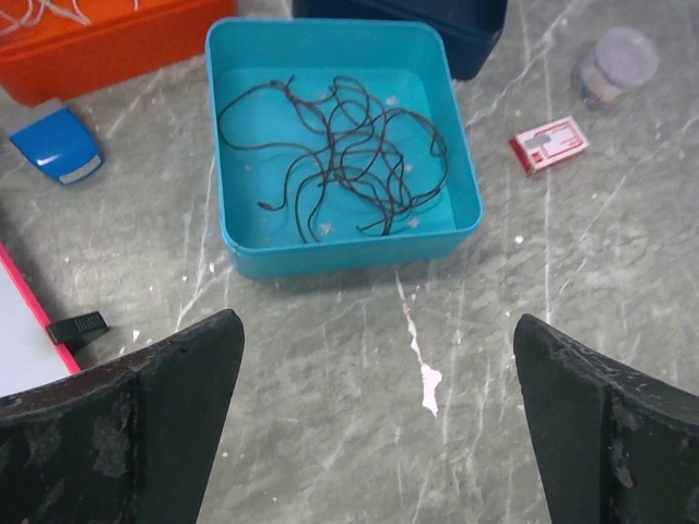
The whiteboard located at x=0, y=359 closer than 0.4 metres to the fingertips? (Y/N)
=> Y
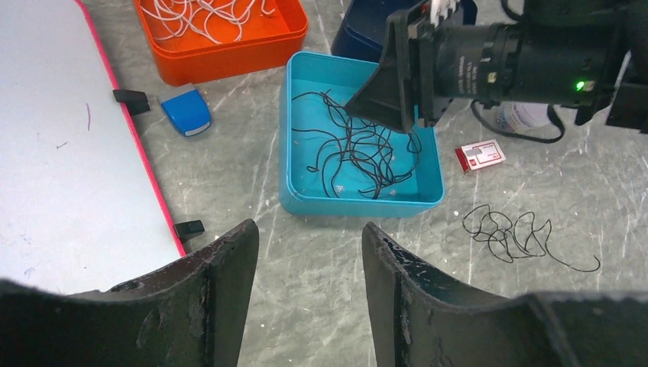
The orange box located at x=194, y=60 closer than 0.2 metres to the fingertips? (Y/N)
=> N
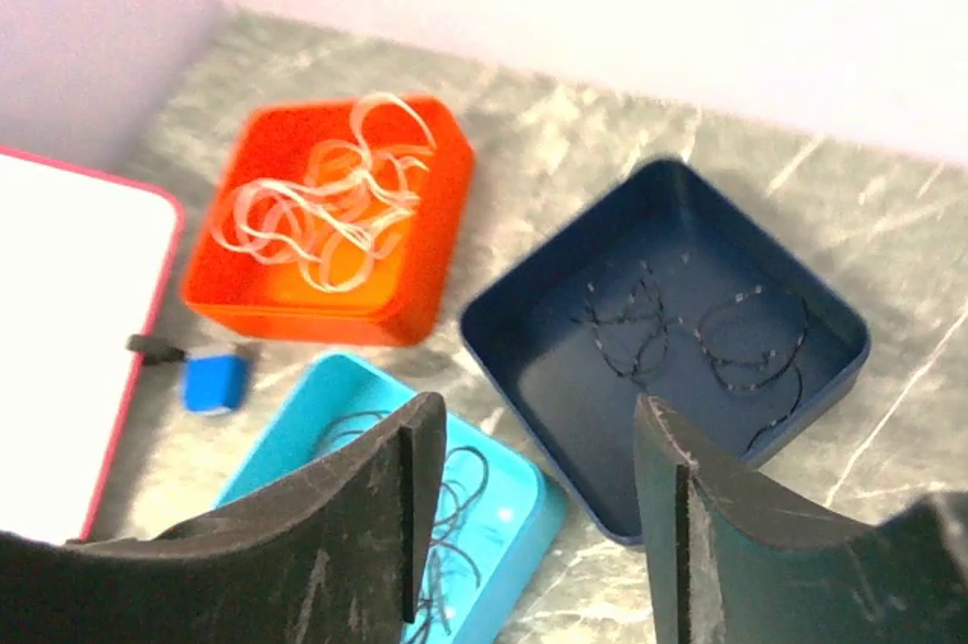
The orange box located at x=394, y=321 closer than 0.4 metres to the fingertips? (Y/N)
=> Y
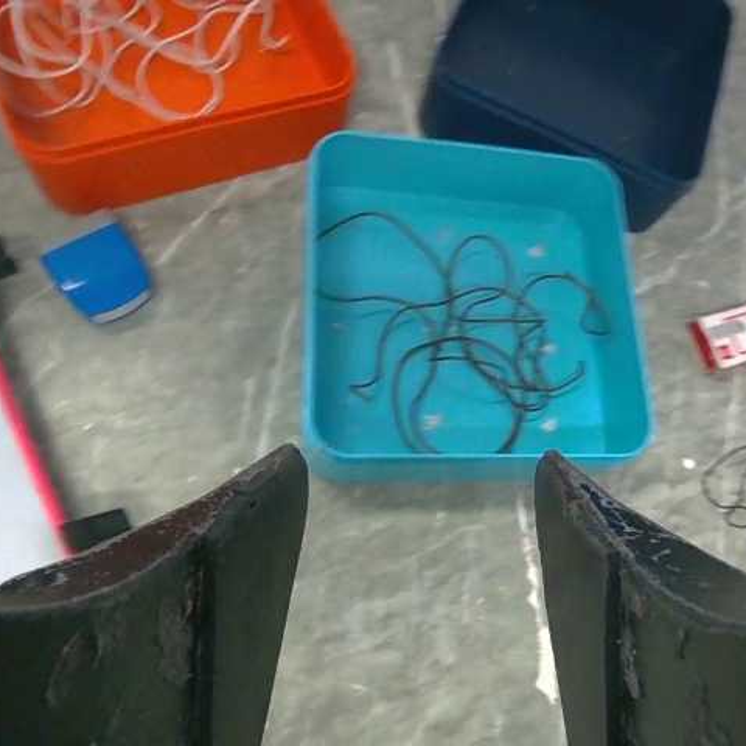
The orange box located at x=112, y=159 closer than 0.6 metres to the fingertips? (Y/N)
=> Y
